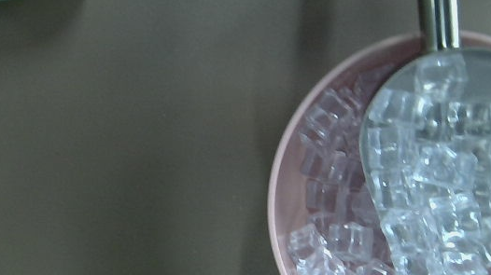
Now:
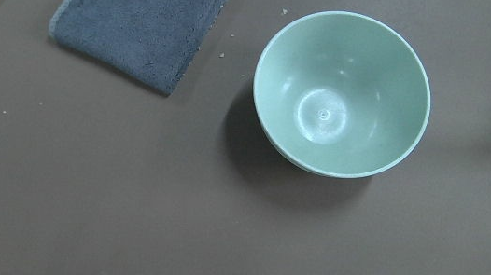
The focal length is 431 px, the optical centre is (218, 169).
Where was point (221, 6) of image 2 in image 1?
out of view
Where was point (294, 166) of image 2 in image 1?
[1, 5]
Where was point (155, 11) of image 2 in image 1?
out of view
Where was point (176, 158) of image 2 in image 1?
out of view
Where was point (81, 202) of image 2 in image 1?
out of view
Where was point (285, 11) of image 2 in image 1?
out of view
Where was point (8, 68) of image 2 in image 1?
out of view
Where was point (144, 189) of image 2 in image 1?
out of view
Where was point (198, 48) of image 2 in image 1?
out of view
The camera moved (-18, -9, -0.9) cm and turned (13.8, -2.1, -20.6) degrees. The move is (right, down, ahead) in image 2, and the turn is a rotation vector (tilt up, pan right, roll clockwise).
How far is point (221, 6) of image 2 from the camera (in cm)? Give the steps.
Match in image 1: out of view, so can't triangulate
Depth by eye ≈ 39.8 cm
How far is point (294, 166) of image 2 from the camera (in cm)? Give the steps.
Match in image 1: (1, 5)
Lens distortion: small
With the camera's turn undone = (1, 5) rotated by (-13.8, 2.1, 20.6) degrees = (83, 59)
Parallax in x = 83 − 294 = -211 px
Pixels from centre = 83 − 218 = -135 px
Depth = (focal length × move right − pixels from centre × move ahead) / parallax = (431 × (-18) − (-135) × (-0.9)) / (-211) = (-7758 − 121.5) / (-211) = -7879.5 / (-211) = 37.3 cm
